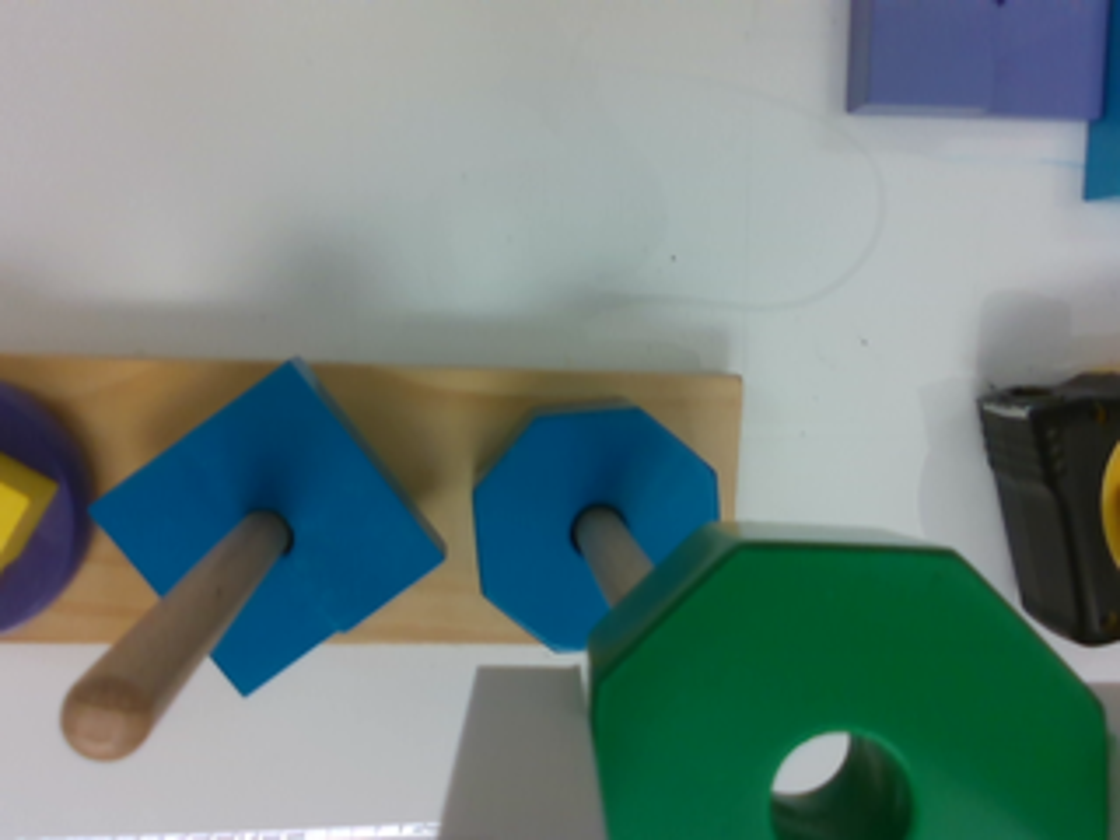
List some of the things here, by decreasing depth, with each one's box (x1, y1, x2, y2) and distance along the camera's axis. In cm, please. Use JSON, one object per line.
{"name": "blue block", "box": [847, 0, 1110, 122], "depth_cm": 32.8}
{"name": "wooden peg board", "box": [0, 357, 742, 644], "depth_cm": 32.8}
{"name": "blue octagonal block", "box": [476, 406, 718, 651], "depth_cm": 30.2}
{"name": "purple round block", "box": [0, 385, 91, 634], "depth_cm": 29.9}
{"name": "blue block", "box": [91, 360, 444, 693], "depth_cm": 28.3}
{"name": "yellow block", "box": [0, 455, 56, 570], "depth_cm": 28.3}

